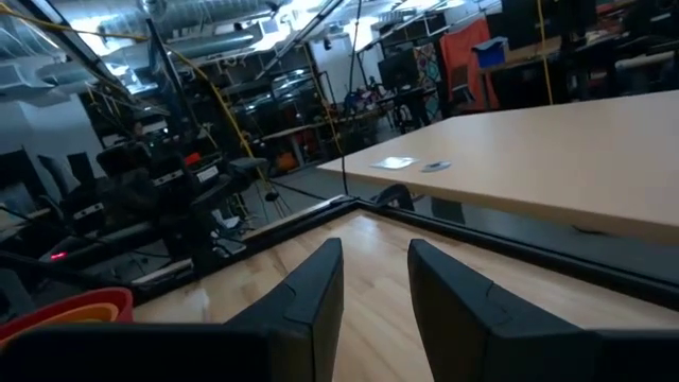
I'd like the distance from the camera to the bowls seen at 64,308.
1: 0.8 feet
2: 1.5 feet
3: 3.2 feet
2: 1.5 feet
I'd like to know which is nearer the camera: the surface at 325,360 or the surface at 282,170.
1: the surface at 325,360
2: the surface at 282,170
1: the surface at 325,360
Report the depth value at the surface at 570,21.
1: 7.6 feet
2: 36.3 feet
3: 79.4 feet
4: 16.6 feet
1: 7.6 feet
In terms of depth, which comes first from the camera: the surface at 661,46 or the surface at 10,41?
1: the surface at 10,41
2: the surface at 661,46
2: the surface at 661,46
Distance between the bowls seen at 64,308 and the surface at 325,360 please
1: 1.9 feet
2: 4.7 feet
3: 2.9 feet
1: 1.9 feet
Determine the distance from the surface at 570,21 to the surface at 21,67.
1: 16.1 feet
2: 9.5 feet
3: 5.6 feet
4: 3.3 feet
1: 16.1 feet
